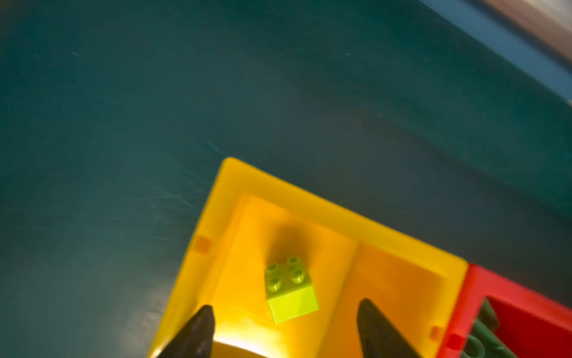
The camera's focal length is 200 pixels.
I need the distance from the fingertips to the lime brick @ <291, 293>. (Unit: mm) No need to be exact. Use a full sentence.
From the end effector fingertips to the lime brick @ <291, 293> it is 36 mm.
